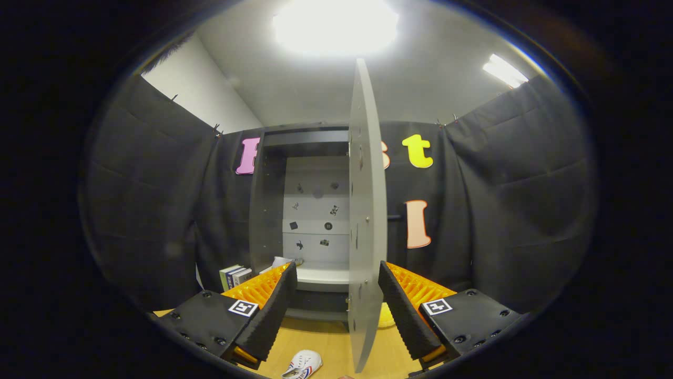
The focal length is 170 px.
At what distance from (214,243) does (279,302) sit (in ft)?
3.686

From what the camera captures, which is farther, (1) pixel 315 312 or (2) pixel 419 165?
(2) pixel 419 165

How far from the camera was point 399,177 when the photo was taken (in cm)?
92.9

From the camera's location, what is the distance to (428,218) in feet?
2.828

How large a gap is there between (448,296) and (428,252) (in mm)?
922

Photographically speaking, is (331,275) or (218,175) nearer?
(331,275)

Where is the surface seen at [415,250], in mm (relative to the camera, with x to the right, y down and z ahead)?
(406, 340, 836)

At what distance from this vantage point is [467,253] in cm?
76.5

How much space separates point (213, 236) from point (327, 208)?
795mm

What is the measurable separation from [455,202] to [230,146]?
1.536m

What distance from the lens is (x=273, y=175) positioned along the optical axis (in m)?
0.706

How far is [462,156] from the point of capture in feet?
2.750

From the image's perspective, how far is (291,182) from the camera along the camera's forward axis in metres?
0.857

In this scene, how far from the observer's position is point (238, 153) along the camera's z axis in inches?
39.55

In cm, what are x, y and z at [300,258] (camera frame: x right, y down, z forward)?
(-19.0, 33.5, 75.4)

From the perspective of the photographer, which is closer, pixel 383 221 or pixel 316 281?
pixel 383 221

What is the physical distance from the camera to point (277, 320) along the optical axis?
0.241 ft

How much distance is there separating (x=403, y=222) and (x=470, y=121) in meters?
0.871

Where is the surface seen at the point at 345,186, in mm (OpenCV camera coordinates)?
(25, -55, 841)

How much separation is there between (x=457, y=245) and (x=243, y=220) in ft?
4.148

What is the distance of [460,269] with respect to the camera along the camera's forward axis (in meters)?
0.753

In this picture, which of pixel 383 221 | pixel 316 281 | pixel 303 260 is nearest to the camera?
pixel 383 221

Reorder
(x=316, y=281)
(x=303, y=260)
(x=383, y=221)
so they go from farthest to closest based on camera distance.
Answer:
(x=303, y=260) → (x=316, y=281) → (x=383, y=221)
